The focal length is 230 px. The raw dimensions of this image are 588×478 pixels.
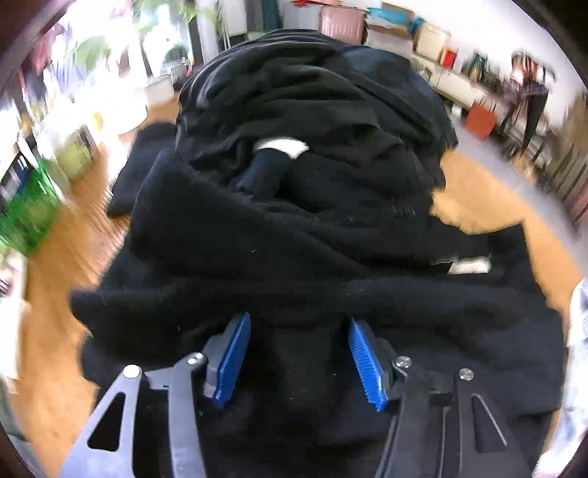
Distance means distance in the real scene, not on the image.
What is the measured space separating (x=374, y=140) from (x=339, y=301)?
102mm

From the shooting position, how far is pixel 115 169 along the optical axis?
0.235m

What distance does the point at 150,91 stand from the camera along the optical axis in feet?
0.900

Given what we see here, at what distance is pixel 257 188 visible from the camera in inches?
4.86

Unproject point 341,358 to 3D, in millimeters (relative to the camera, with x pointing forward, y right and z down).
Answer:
(104, 23, 51)

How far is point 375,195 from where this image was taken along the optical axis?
134 millimetres

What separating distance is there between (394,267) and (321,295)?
0.050 meters

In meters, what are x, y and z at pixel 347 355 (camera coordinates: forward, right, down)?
(0.105, 0.027, 0.050)

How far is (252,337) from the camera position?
0.110 m

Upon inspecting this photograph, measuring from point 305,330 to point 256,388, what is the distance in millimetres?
39

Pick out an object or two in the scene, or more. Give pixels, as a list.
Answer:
- white label (470, 265)

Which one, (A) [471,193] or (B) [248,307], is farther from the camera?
(A) [471,193]

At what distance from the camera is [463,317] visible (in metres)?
0.103

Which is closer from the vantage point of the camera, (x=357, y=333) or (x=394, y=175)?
(x=357, y=333)

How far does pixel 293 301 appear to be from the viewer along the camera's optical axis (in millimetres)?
109

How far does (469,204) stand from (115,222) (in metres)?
0.373

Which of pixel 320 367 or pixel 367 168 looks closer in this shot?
pixel 320 367

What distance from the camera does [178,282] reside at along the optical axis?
113mm
